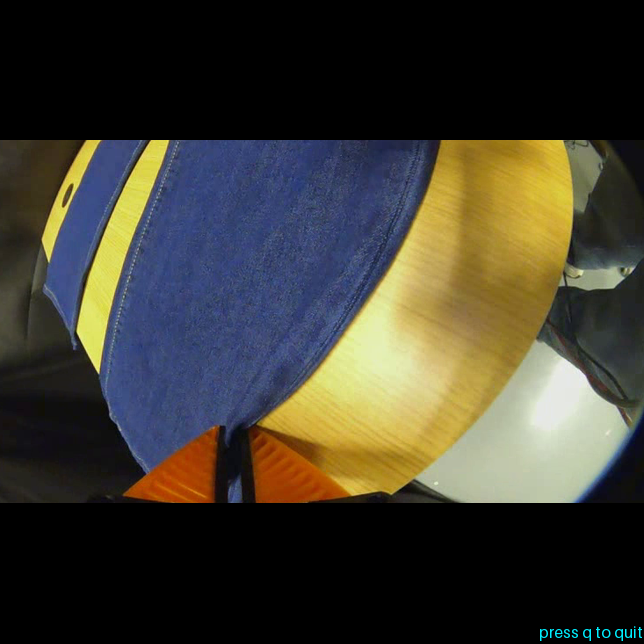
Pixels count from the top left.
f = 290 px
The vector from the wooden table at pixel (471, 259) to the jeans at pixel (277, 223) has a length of 3.7 in.
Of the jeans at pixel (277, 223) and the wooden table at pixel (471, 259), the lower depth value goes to the wooden table.
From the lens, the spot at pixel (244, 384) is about 5.4 in away.
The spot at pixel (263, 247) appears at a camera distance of 5.3 in.
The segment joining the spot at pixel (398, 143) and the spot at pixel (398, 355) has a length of 4.1 in.
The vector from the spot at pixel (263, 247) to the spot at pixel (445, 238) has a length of 3.4 in.
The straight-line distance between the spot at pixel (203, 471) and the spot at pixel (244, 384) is 2.3 in.
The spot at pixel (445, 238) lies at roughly 3.9 in from the camera.
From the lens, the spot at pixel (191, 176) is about 6.4 in away.
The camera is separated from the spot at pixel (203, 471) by 3.4 in.
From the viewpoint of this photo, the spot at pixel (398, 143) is 3.9 in away.
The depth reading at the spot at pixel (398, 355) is 4.3 in.
